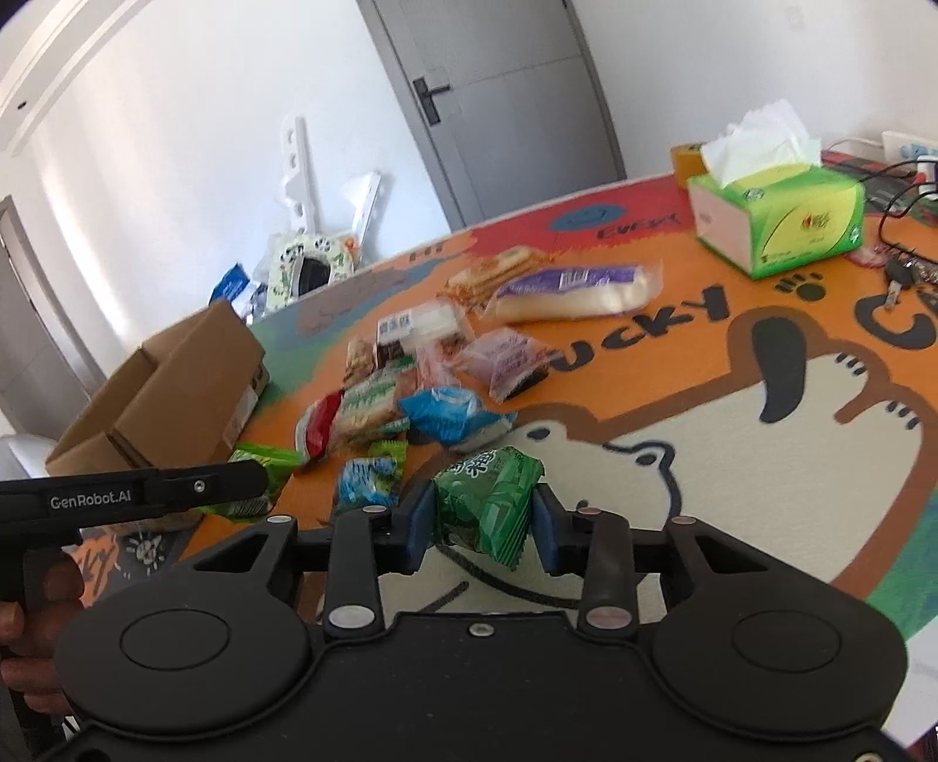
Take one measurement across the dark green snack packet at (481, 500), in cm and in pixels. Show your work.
True span ≈ 3.3 cm
Edge pixels: (469, 549), (495, 450)
Apparent span = √((495 − 469)² + (549 − 450)²) = 102 px
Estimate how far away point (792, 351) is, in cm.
20.5
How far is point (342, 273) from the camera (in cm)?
171.1
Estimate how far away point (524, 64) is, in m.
1.509
